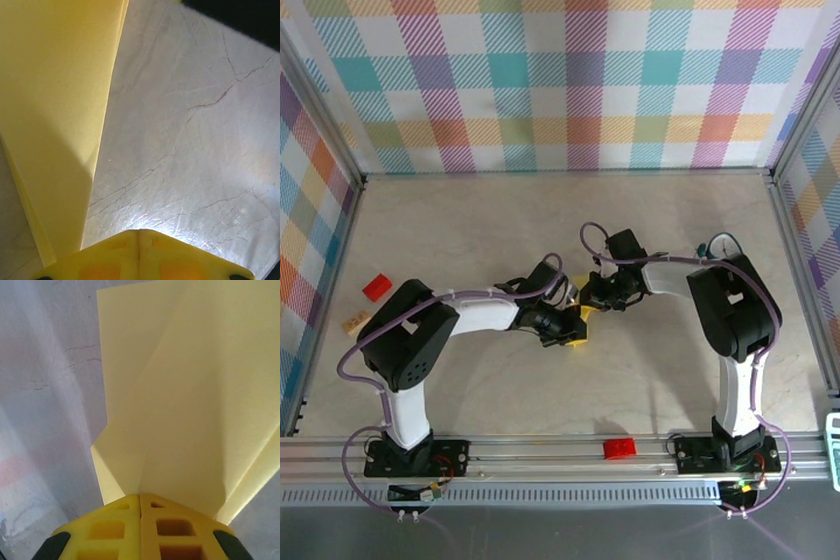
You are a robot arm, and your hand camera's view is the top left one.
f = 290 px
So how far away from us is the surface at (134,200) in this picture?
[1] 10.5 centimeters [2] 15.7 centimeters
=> [1]
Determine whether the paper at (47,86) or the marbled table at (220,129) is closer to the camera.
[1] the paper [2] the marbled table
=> [1]
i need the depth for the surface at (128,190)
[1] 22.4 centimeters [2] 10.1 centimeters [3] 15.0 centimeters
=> [2]
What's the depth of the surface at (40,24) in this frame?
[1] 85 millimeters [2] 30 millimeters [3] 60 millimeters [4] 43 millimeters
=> [3]
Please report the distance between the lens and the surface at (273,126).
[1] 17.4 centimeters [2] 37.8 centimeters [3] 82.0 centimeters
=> [1]
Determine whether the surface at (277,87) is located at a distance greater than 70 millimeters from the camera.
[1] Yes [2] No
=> [1]
